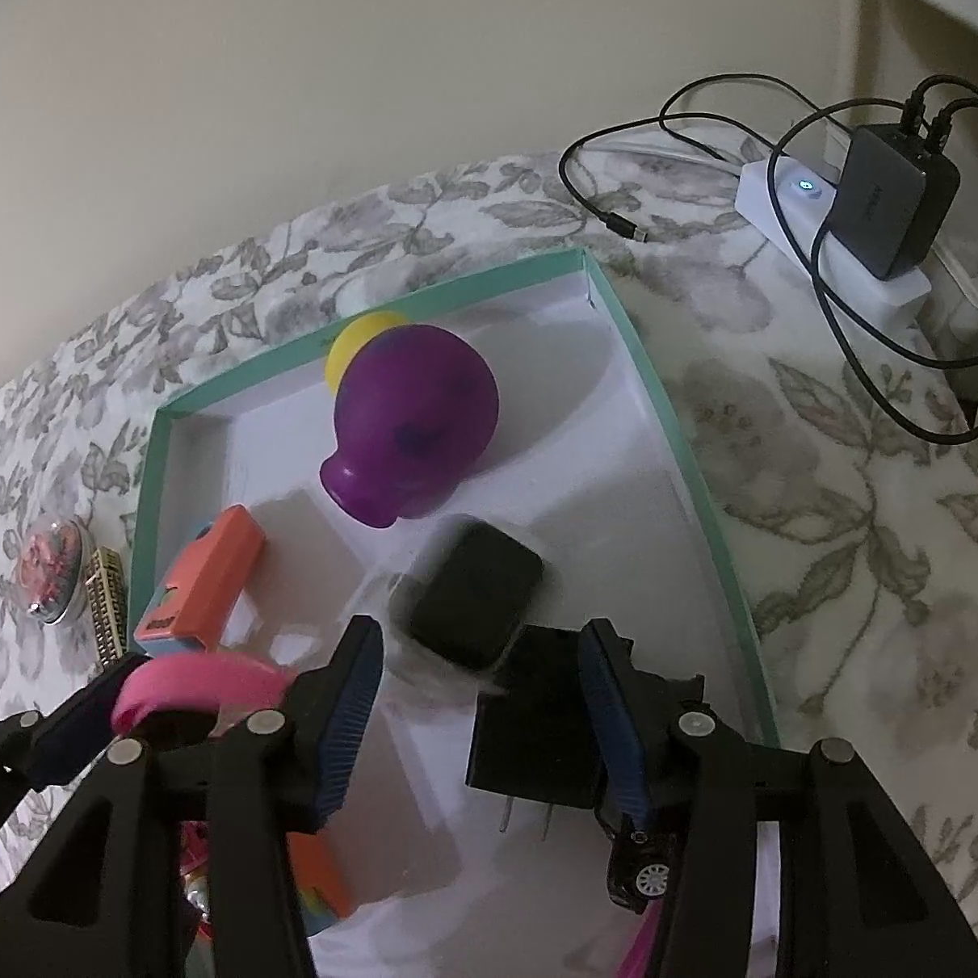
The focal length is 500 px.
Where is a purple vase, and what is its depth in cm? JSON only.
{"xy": [415, 414], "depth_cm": 15.1}
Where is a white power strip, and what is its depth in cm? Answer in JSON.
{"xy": [796, 192], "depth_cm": 17.8}
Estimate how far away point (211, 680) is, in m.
0.115
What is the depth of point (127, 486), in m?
0.251
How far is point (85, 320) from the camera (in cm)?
40.1
